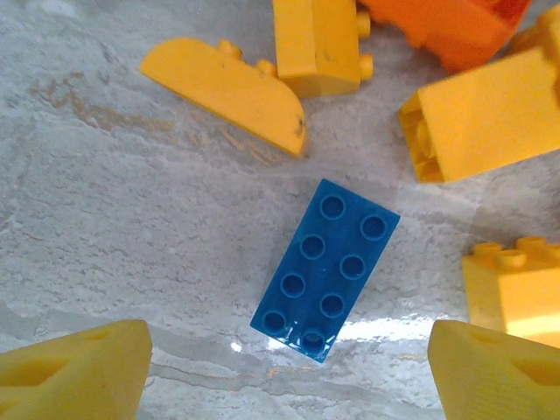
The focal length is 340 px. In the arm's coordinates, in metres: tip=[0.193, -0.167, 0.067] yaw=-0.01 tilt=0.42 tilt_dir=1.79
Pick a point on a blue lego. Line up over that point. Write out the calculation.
Blue lego: at (325, 269)
Where the gripper would land: (298, 301)
Gap right in the picture ≈ 0.010 m
Gap up in the picture ≈ 0.012 m
Picture right, in the arm's axes = (cos(yaw), sin(yaw)) = (cos(-0.01), sin(-0.01)) = (1.000, -0.010)
Picture up, in the arm's axes = (-sin(yaw), cos(yaw)) = (0.010, 1.000)
Move = gap right · picture right + gap up · picture up = 0.010 · (1.000, -0.010) + 0.012 · (0.010, 1.000) = (0.010, 0.012) m
New position = tip + move = (0.193, -0.167) + (0.010, 0.012) = (0.203, -0.155) m
Length of the move = √(0.010² + 0.012²) = 0.016 m
Lined up to begin with (within 0.02 m)? 0.016 < 0.02, so yes
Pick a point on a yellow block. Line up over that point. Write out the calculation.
Yellow block: at (316, 44)
Where the gripper would land: (298, 301)
Gap right in the picture ≈ 0.007 m
Gap up in the picture ≈ 0.089 m
Picture right, in the arm's axes = (cos(yaw), sin(yaw)) = (cos(-0.01), sin(-0.01)) = (1.000, -0.010)
Picture up, in the arm's axes = (-sin(yaw), cos(yaw)) = (0.010, 1.000)
Move = gap right · picture right + gap up · picture up = 0.007 · (1.000, -0.010) + 0.089 · (0.010, 1.000) = (0.008, 0.089) m
New position = tip + move = (0.193, -0.167) + (0.008, 0.089) = (0.201, -0.078) m
Length of the move = √(0.008² + 0.089²) = 0.089 m
Lined up to begin with (within 0.02 m)? 0.089 ≥ 0.02, so no
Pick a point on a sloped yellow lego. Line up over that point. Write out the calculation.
Sloped yellow lego: at (230, 92)
Where the gripper would land: (298, 301)
Gap right in the picture ≈ -0.022 m
Gap up in the picture ≈ 0.075 m
Picture right, in the arm's axes = (cos(yaw), sin(yaw)) = (cos(-0.01), sin(-0.01)) = (1.000, -0.010)
Picture up, in the arm's axes = (-sin(yaw), cos(yaw)) = (0.010, 1.000)
Move = gap right · picture right + gap up · picture up = -0.022 · (1.000, -0.010) + 0.075 · (0.010, 1.000) = (-0.021, 0.075) m
New position = tip + move = (0.193, -0.167) + (-0.021, 0.075) = (0.172, -0.092) m
Length of the move = √((-0.021)² + 0.075²) = 0.078 m
Lined up to begin with (within 0.02 m)? 0.078 ≥ 0.02, so no
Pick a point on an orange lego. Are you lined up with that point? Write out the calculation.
Orange lego: at (446, 26)
Where the gripper would land: (298, 301)
Gap right in the picture ≈ 0.050 m
Gap up in the picture ≈ 0.095 m
Picture right, in the arm's axes = (cos(yaw), sin(yaw)) = (cos(-0.01), sin(-0.01)) = (1.000, -0.010)
Picture up, in the arm's axes = (-sin(yaw), cos(yaw)) = (0.010, 1.000)
Move = gap right · picture right + gap up · picture up = 0.050 · (1.000, -0.010) + 0.095 · (0.010, 1.000) = (0.051, 0.095) m
New position = tip + move = (0.193, -0.167) + (0.051, 0.095) = (0.244, -0.072) m
Length of the move = √(0.051² + 0.095²) = 0.108 m
Lined up (within 0.02 m)? 0.108 ≥ 0.02, so no
